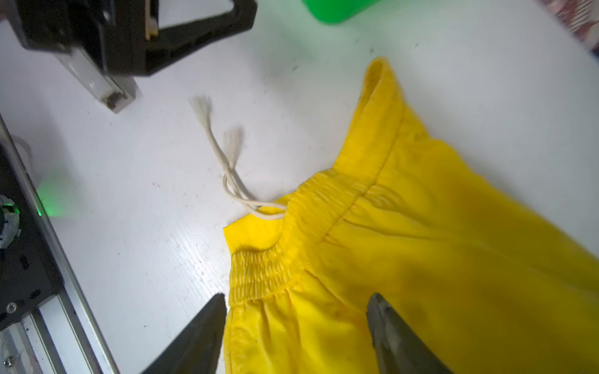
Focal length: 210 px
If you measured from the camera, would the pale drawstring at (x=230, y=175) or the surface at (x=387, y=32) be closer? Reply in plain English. Checking the pale drawstring at (x=230, y=175) against the surface at (x=387, y=32), the one with less depth is the pale drawstring at (x=230, y=175).
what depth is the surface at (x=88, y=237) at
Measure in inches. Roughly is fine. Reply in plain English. Seen from the camera, the surface at (x=88, y=237) lies at a depth of 9 in.
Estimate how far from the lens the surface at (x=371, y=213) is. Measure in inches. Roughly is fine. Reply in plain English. The surface at (x=371, y=213) is at a depth of 7 in.
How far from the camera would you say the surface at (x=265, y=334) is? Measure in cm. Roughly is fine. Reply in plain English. The estimated depth of the surface at (x=265, y=334) from the camera is 17 cm.
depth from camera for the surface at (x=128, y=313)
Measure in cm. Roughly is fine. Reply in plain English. Relative to the camera, the surface at (x=128, y=313) sits at a depth of 23 cm.
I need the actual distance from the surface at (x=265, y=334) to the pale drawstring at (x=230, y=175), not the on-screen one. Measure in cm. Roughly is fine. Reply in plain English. Going straight from the surface at (x=265, y=334) to the pale drawstring at (x=230, y=175) covers 16 cm.
